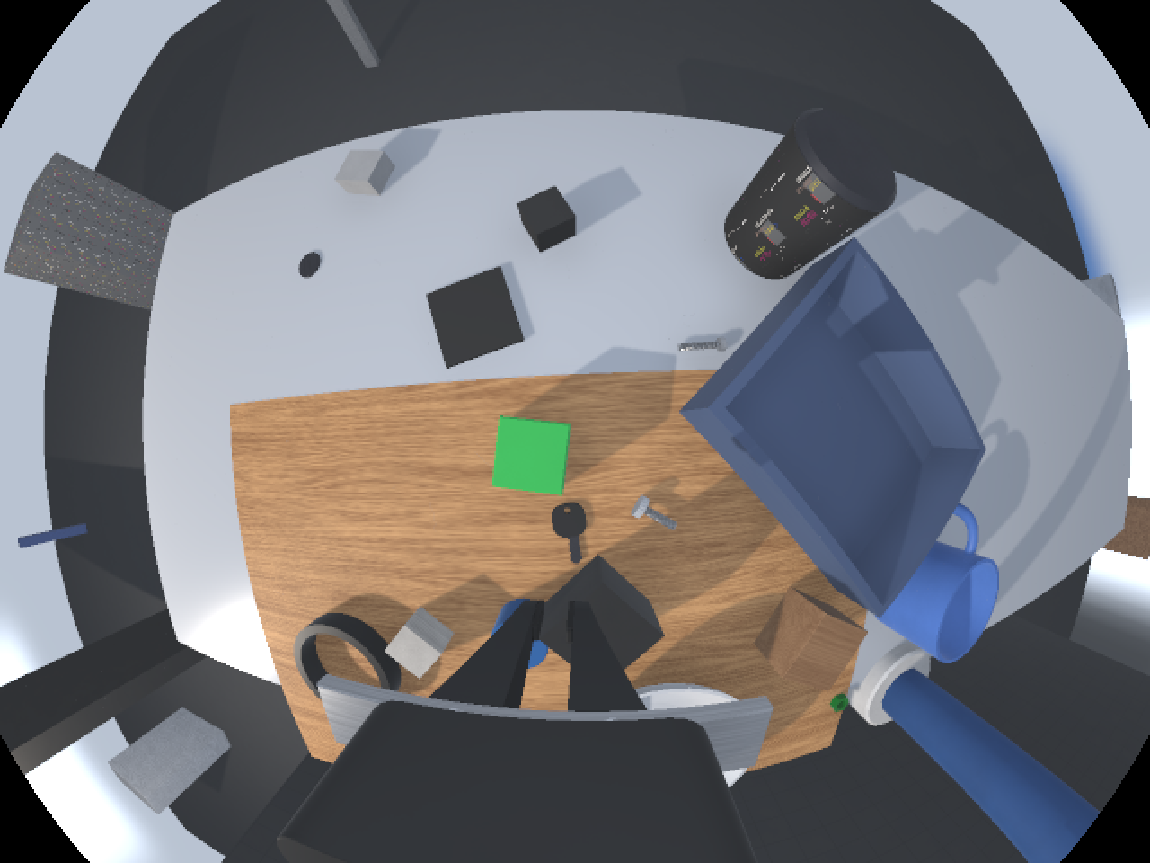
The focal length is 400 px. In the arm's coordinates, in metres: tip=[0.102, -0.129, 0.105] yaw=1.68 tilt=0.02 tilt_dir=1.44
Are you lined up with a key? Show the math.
Key: at (570, 527)
Where the gripper would land: (563, 537)
Offset right in the picture ≈ 0.005 m
Offset up in the picture ≈ 0.008 m
Picture right, in the arm's axes = (cos(yaw), sin(yaw)) = (cos(1.68), sin(1.68)) = (-0.109, 0.994)
Picture up, in the arm's axes = (-sin(yaw), cos(yaw)) = (-0.994, -0.109)
Move = offset right * picture right + offset up * picture up = 0.005 * (-0.109, 0.994) + 0.008 * (-0.994, -0.109) = (-0.008, 0.004) m
Target = tip + move = (0.102, -0.129) + (-0.008, 0.004) = (0.094, -0.125) m
Length of the move = sqrt((-0.008)^2 + 0.004^2) = 0.009 m
Lined up (within 0.02 m)? 0.009 < 0.02, so yes
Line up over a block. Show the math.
Block: at (608, 610)
Where the gripper would land: (563, 537)
Offset right in the picture ≈ 0.026 m
Offset up in the picture ≈ -0.029 m
Picture right, in the arm's axes = (cos(yaw), sin(yaw)) = (cos(1.68), sin(1.68)) = (-0.109, 0.994)
Picture up, in the arm's axes = (-sin(yaw), cos(yaw)) = (-0.994, -0.109)
Move = offset right * picture right + offset up * picture up = 0.026 * (-0.109, 0.994) + (-0.029) * (-0.994, -0.109) = (0.026, 0.029) m
Target = tip + move = (0.102, -0.129) + (0.026, 0.029) = (0.128, -0.100) m
Length of the move = sqrt(0.026^2 + 0.029^2) = 0.039 m
Lined up before the move (within 0.02 m)? 0.039 >= 0.02, so no
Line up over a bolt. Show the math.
Bolt: at (651, 513)
Where the gripper would land: (563, 537)
Offset right in the picture ≈ 0.056 m
Offset up in the picture ≈ 0.018 m
Picture right, in the arm's axes = (cos(yaw), sin(yaw)) = (cos(1.68), sin(1.68)) = (-0.109, 0.994)
Picture up, in the arm's axes = (-sin(yaw), cos(yaw)) = (-0.994, -0.109)
Move = offset right * picture right + offset up * picture up = 0.056 * (-0.109, 0.994) + 0.018 * (-0.994, -0.109) = (-0.024, 0.054) m
Target = tip + move = (0.102, -0.129) + (-0.024, 0.054) = (0.078, -0.075) m
Length of the move = sqrt((-0.024)^2 + 0.054^2) = 0.059 m
Lined up before the move (within 0.02 m)? 0.059 >= 0.02, so no
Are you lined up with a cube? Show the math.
Cube: at (419, 642)
Where the gripper would land: (563, 537)
Offset right in the picture ≈ -0.095 m
Offset up in the picture ≈ -0.070 m
Picture right, in the arm's axes = (cos(yaw), sin(yaw)) = (cos(1.68), sin(1.68)) = (-0.109, 0.994)
Picture up, in the arm's axes = (-sin(yaw), cos(yaw)) = (-0.994, -0.109)
Move = offset right * picture right + offset up * picture up = -0.095 * (-0.109, 0.994) + (-0.070) * (-0.994, -0.109) = (0.080, -0.087) m
Target = tip + move = (0.102, -0.129) + (0.080, -0.087) = (0.182, -0.216) m
Length of the move = sqrt(0.080^2 + (-0.087)^2) = 0.118 m
Lined up (within 0.02 m)? 0.118 >= 0.02, so no
